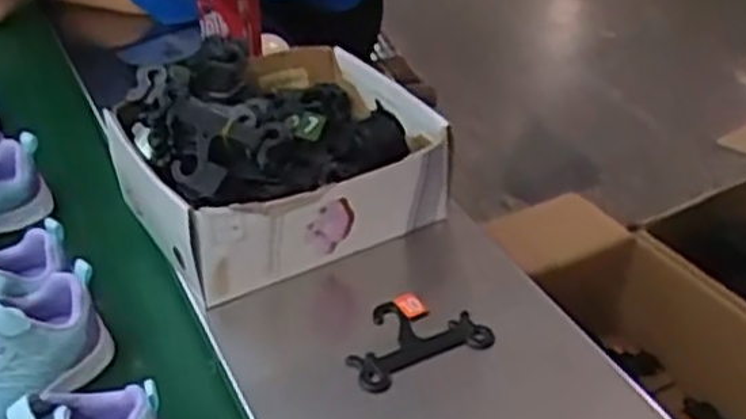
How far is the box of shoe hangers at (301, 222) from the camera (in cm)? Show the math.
Endpoints: (131, 212), (449, 126)
Actual span ~ 26.6 cm
Span in pixels = sqrt((449 - 131)**2 + (212 - 126)**2) = 329 px
Focal length ~ 910 px
Distance from the camera = focal length * actual span / span in pixels = 910 * 26.6 / 329 = 73.6 cm
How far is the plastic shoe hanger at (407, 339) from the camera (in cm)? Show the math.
Endpoints: (345, 363), (468, 312)
Actual span ~ 9.3 cm
Span in pixels = sqrt((468 - 345)**2 + (363 - 312)**2) = 133 px
Distance from the camera = focal length * actual span / span in pixels = 910 * 9.3 / 133 = 63.6 cm
